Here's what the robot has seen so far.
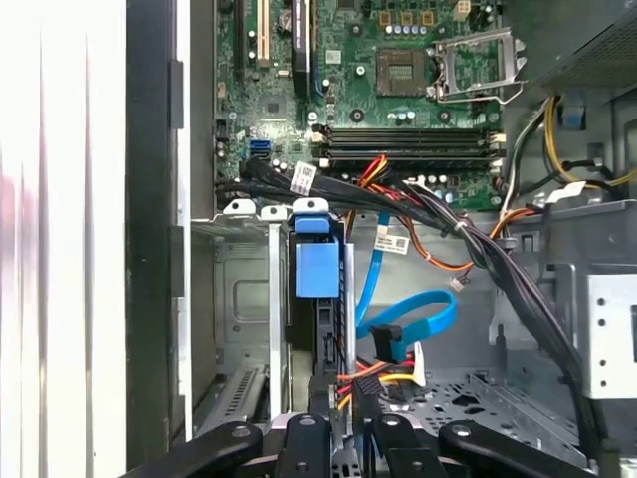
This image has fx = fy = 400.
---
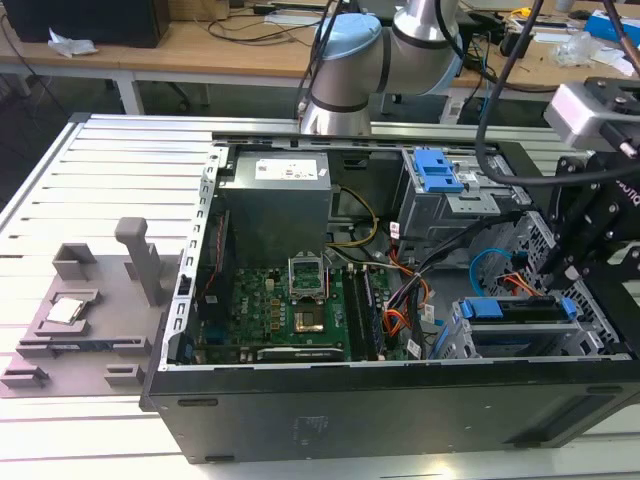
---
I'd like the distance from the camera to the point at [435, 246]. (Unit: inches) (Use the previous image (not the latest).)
13.6
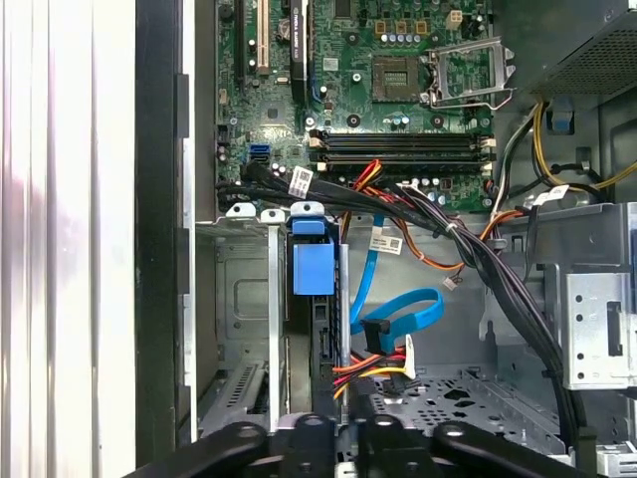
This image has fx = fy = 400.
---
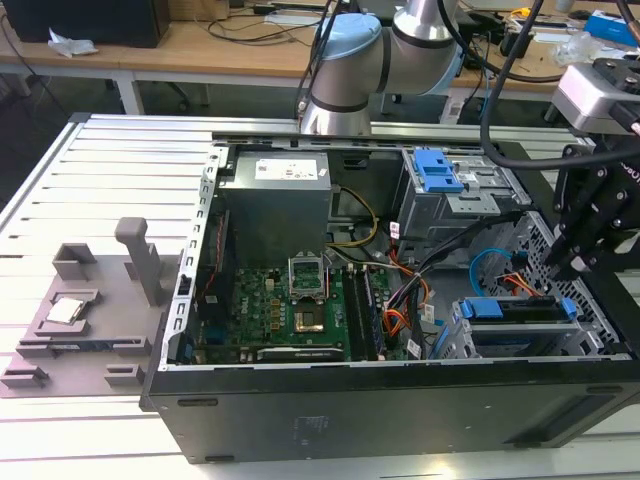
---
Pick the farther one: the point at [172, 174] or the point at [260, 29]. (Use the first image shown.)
point at [260, 29]
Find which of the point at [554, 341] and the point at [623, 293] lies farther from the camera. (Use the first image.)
point at [554, 341]
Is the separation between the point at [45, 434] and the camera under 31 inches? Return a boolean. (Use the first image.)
True
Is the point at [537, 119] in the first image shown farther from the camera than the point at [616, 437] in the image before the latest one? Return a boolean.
True
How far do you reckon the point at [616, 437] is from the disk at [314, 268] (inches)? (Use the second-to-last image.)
7.6
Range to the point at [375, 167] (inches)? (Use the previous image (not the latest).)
11.3
